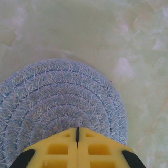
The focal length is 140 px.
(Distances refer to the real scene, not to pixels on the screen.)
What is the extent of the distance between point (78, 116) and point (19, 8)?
8.9 centimetres

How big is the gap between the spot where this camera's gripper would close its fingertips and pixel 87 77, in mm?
36

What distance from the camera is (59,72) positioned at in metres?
0.094

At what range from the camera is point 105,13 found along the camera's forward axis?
0.121 metres

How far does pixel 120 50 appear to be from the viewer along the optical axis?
0.403 feet

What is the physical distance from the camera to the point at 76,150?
6.3 cm

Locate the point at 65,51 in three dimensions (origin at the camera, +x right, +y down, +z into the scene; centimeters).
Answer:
(-1.4, -2.5, 10.5)

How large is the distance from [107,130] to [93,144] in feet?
0.130

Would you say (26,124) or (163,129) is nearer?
(26,124)

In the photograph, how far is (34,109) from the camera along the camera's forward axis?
0.088 meters

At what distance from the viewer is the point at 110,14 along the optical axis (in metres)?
0.123

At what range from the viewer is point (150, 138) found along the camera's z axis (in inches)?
4.94

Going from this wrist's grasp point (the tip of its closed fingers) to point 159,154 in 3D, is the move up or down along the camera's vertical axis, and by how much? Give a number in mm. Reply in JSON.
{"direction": "down", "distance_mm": 34}

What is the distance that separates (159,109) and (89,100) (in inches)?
2.92

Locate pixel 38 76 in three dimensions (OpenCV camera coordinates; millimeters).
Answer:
(-30, -5, 89)

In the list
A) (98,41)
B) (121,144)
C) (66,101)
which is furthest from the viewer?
(98,41)

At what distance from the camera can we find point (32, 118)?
8.7 cm

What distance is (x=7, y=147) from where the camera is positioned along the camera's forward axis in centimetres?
8.1

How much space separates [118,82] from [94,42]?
0.040m

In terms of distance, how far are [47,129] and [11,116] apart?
24mm

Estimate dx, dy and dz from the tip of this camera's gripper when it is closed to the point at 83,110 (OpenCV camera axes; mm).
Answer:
(4, -10, 4)

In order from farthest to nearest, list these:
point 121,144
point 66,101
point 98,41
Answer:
point 98,41
point 66,101
point 121,144

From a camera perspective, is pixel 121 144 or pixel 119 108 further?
pixel 119 108

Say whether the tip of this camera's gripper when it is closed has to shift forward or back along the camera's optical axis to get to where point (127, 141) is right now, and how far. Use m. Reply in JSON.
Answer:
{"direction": "forward", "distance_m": 0.022}

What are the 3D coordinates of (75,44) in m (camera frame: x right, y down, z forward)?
(-0.007, -0.031, 0.108)

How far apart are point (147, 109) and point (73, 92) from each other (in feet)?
0.240

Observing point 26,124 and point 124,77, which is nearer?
point 26,124
